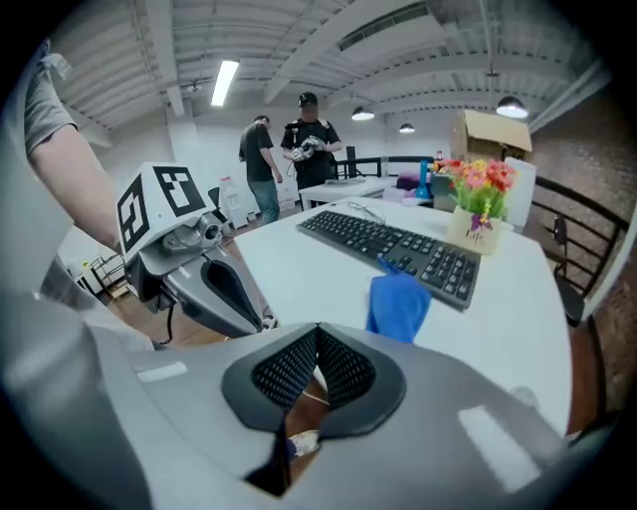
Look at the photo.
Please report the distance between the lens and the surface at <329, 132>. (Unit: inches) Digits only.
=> 46.2
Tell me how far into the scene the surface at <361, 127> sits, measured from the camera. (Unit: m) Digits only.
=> 3.671
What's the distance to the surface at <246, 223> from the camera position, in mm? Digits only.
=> 3038
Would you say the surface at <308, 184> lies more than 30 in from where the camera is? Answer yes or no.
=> yes
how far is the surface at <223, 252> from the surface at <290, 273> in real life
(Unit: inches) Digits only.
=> 5.3
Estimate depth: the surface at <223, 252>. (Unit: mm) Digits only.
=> 167
